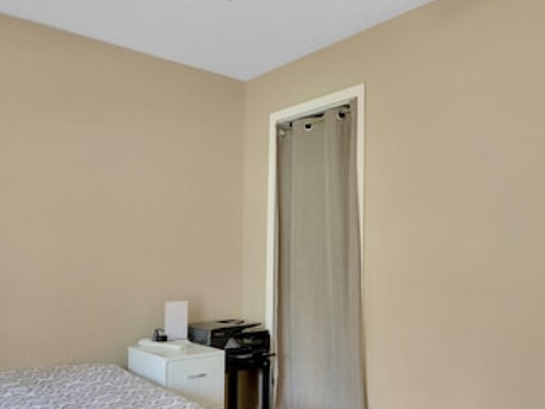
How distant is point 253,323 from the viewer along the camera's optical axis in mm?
3509

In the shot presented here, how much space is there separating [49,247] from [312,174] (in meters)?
1.62

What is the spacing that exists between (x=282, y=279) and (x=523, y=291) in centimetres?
166

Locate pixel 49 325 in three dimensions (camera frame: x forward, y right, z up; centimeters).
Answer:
(295, -127, -70)

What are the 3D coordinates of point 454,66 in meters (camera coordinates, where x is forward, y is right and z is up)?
(2.47, 0.91, 0.68)

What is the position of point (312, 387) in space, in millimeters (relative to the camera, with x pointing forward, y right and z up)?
(3018, 256, -1129)

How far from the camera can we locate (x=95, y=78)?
3223mm

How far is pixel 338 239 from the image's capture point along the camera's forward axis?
298 centimetres

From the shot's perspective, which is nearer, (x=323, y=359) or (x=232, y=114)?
(x=323, y=359)

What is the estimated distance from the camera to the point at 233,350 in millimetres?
3172

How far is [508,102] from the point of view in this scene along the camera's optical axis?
2224 millimetres

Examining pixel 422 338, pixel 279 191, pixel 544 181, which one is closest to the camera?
pixel 544 181

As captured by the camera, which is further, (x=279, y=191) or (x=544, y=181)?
(x=279, y=191)

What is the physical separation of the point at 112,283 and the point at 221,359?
849 mm

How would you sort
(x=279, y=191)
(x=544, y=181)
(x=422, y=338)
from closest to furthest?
(x=544, y=181) → (x=422, y=338) → (x=279, y=191)

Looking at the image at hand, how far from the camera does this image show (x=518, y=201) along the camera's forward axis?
215 cm

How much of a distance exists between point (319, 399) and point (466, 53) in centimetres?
210

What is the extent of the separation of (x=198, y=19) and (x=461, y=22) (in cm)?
142

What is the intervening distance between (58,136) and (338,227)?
1738 mm

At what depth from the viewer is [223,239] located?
3.70 meters

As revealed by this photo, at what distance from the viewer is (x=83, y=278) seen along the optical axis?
10.1 ft

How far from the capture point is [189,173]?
3.58 metres

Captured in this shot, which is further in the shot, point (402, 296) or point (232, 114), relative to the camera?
point (232, 114)
